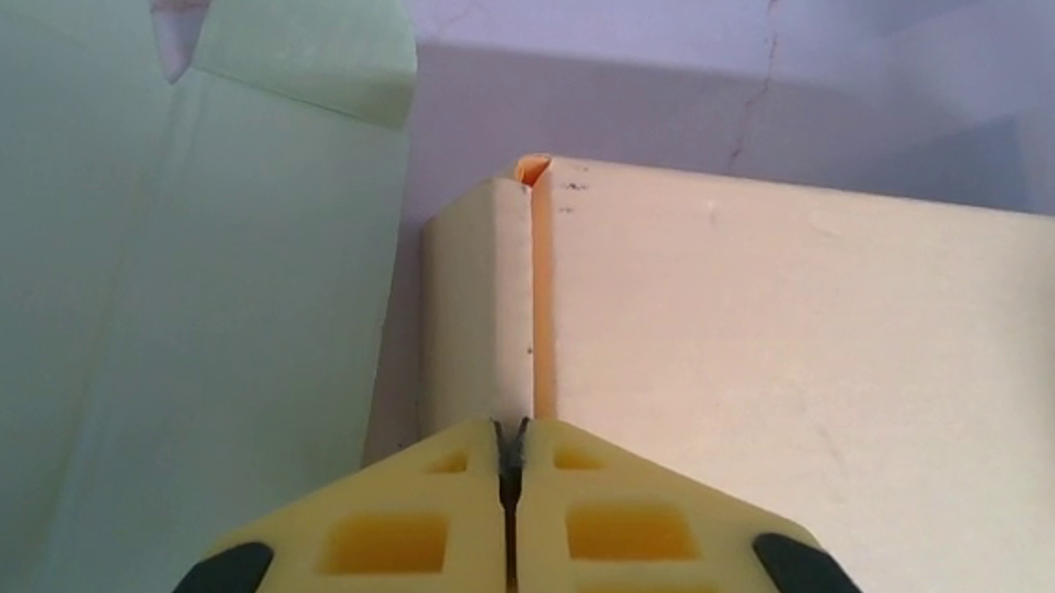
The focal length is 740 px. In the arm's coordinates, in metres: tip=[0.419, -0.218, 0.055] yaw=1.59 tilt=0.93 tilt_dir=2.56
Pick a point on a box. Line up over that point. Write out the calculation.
Box: pixel (869, 366)
Spot straight below the gripper: (374, 447)
Offset right in the picture ≈ 0.067 m
Offset up in the picture ≈ 0.012 m
Picture right, in the arm's axes = (cos(yaw), sin(yaw)) = (cos(1.59), sin(1.59)) = (-0.019, 1.000)
Picture up, in the arm's axes = (-sin(yaw), cos(yaw)) = (-1.000, -0.019)
Move = offset right * picture right + offset up * picture up = 0.067 * (-0.019, 1.000) + 0.012 * (-1.000, -0.019) = (-0.013, 0.067) m
Goal = tip + move = (0.419, -0.218) + (-0.013, 0.067) = (0.406, -0.151) m
Length of the move = sqrt((-0.013)^2 + 0.067^2) = 0.068 m
Lined up before moving (within 0.02 m)? 0.068 >= 0.02, so no
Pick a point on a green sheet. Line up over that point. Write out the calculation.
Green sheet: pixel (150, 263)
Spot straight below the gripper: (374, 447)
Offset right in the picture ≈ -0.038 m
Offset up in the picture ≈ 0.028 m
Picture right, in the arm's axes = (cos(yaw), sin(yaw)) = (cos(1.59), sin(1.59)) = (-0.019, 1.000)
Picture up, in the arm's axes = (-sin(yaw), cos(yaw)) = (-1.000, -0.019)
Move = offset right * picture right + offset up * picture up = -0.038 * (-0.019, 1.000) + 0.028 * (-1.000, -0.019) = (-0.027, -0.039) m
Goal = tip + move = (0.419, -0.218) + (-0.027, -0.039) = (0.392, -0.257) m
Length of the move = sqrt((-0.027)^2 + (-0.039)^2) = 0.047 m
Lined up before moving (within 0.02 m)? 0.047 >= 0.02, so no
